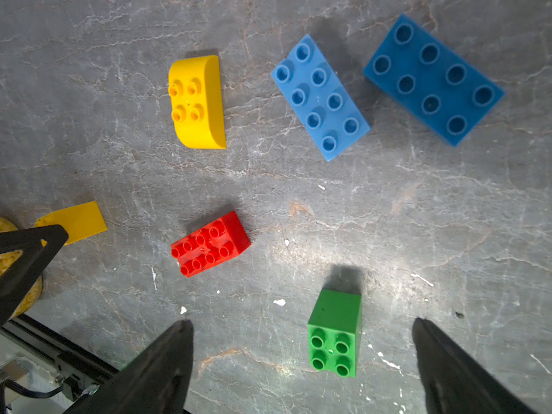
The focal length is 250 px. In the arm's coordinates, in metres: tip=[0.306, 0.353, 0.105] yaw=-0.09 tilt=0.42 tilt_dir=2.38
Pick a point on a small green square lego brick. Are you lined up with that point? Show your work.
Small green square lego brick: pixel (334, 320)
Going straight down, the gripper lands at: (348, 239)
Error right in the picture: about -0.003 m
Error up in the picture: about -0.043 m
Picture right, in the arm's axes = (cos(yaw), sin(yaw)) = (cos(-0.09), sin(-0.09)) = (0.996, -0.090)
Picture up, in the arm's axes = (-sin(yaw), cos(yaw)) = (0.090, 0.996)
Move = error right * picture right + error up * picture up = -0.003 * (0.996, -0.090) + (-0.043) * (0.090, 0.996) = (-0.007, -0.043) m
New position = tip + move = (0.306, 0.353) + (-0.007, -0.043) = (0.299, 0.310) m
Distance to move = sqrt((-0.007)^2 + (-0.043)^2) = 0.044 m
Lined up (within 0.02 m)? 0.044 >= 0.02, so no
